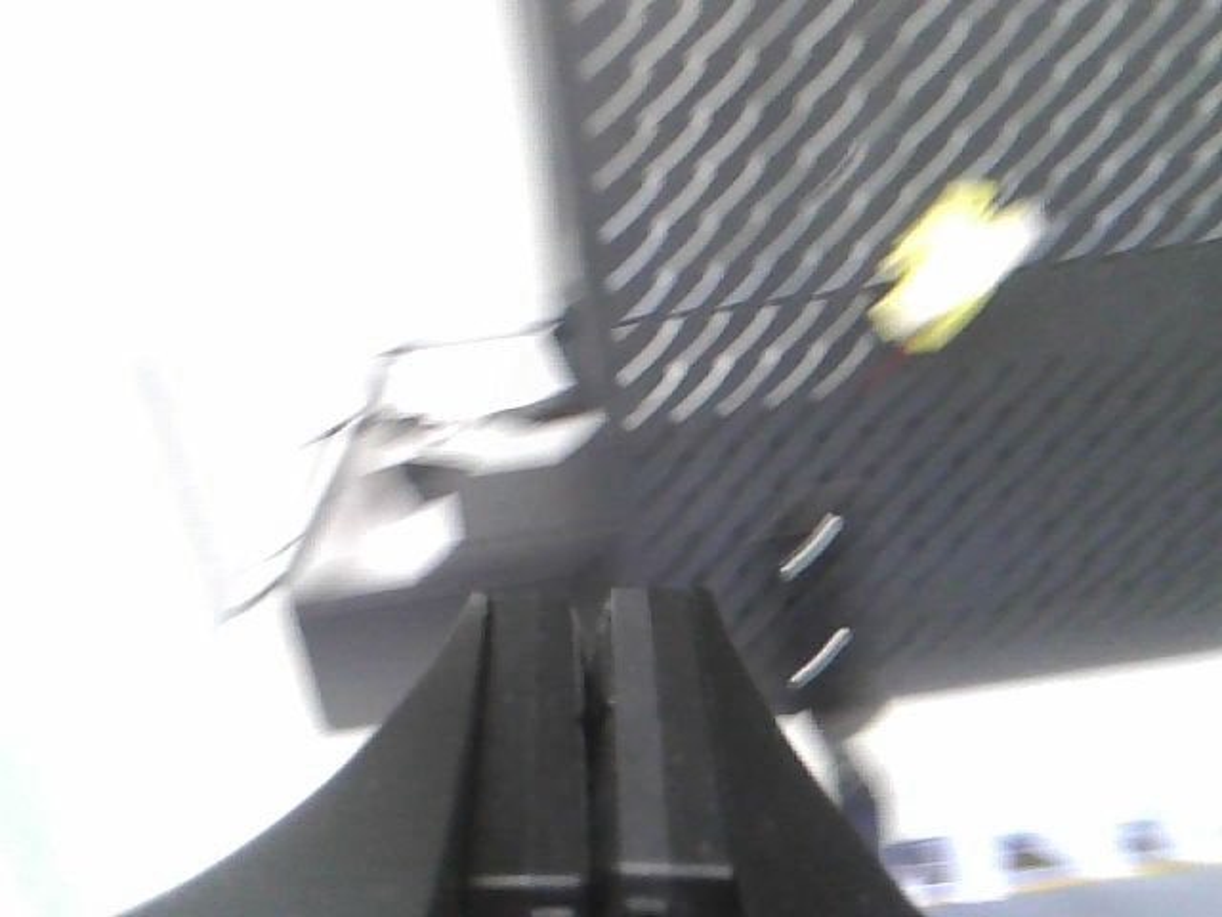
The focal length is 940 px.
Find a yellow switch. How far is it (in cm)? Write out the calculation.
Location: (955, 268)
Opposite edges: (911, 226), (988, 298)
Size in the image = √((988 − 911)² + (298 − 226)²) = 105 px
Actual size ≈ 3.5 cm
Depth = focal length × actual size ÷ size in the image = 940 × 3.5 ÷ 105 = 31.3 cm
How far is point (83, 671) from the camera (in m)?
0.376
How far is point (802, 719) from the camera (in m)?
0.361
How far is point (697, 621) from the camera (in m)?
0.102
